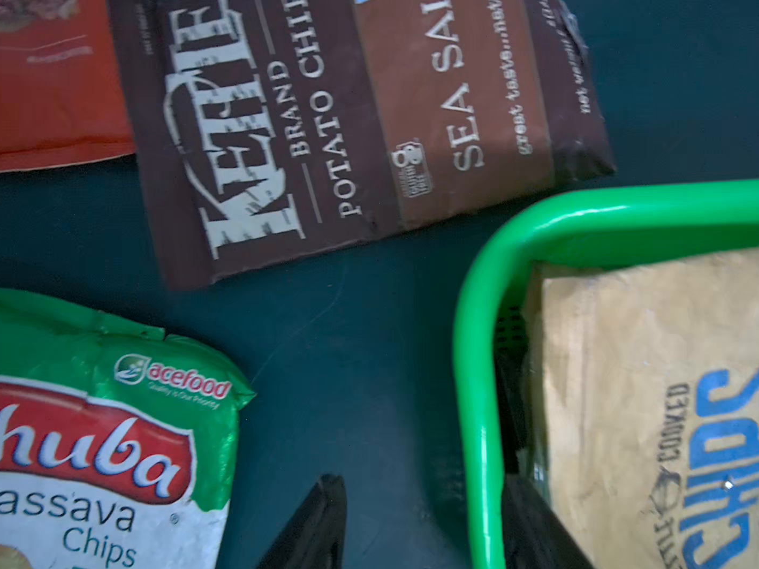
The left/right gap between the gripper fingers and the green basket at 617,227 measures 9.1 centimeters to the right.
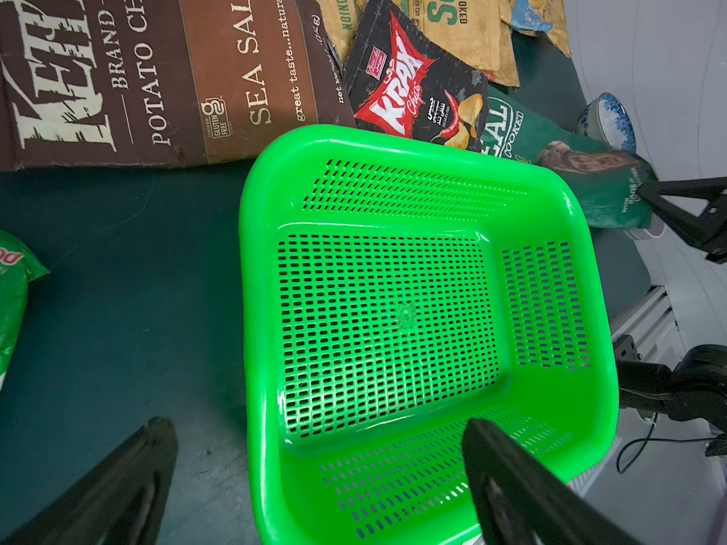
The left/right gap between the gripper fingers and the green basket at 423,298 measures 11.2 centimeters to the right.
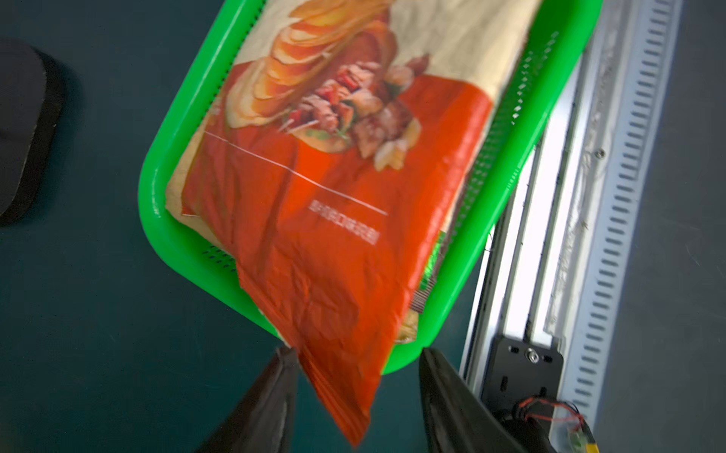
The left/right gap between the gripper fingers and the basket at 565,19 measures 16.3 centimeters to the right.
